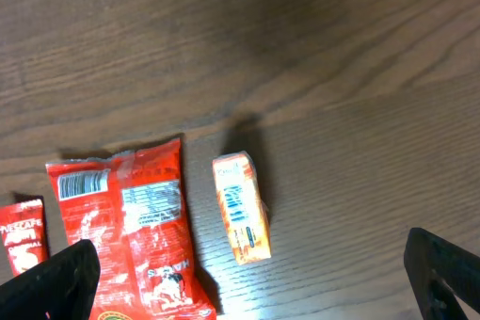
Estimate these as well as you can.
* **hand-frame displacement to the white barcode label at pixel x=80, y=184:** left by 12.7 cm, down by 5.1 cm, forward by 13.0 cm
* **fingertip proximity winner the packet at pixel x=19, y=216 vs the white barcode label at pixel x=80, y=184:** the white barcode label
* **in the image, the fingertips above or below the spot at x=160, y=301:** above
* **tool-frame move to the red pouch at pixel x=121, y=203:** left by 9.4 cm, down by 6.3 cm, forward by 12.1 cm
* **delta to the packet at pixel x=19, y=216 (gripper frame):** left by 19.3 cm, down by 8.9 cm, forward by 13.8 cm
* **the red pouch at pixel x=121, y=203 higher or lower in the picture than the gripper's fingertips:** higher
